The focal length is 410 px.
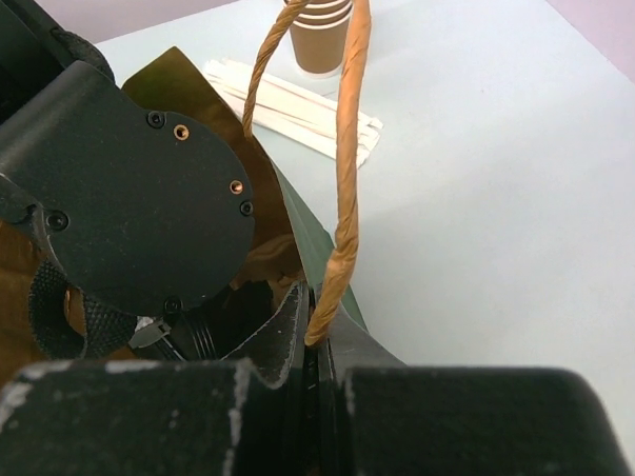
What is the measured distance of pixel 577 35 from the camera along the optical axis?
1.968ft

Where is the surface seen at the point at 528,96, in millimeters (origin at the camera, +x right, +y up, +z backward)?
(282, 190, -551)

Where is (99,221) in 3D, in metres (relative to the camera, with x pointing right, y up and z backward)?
(-0.055, 0.004, -0.104)

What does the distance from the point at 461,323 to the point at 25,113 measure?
40.4 centimetres

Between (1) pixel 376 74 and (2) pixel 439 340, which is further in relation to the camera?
(1) pixel 376 74

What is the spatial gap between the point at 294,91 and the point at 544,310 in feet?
1.323

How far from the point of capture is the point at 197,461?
0.030m

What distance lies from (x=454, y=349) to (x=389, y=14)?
507 mm

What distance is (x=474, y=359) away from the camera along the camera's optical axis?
402 millimetres

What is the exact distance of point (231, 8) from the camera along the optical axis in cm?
65.0

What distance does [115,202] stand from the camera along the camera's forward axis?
10.6 centimetres

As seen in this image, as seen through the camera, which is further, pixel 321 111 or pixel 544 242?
pixel 321 111

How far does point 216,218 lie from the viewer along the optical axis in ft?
0.407

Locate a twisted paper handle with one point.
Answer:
(345, 147)

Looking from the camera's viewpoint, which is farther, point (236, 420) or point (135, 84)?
point (135, 84)

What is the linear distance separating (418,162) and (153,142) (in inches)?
17.16

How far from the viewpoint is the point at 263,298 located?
0.224 metres

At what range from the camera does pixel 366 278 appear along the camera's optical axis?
1.455 ft
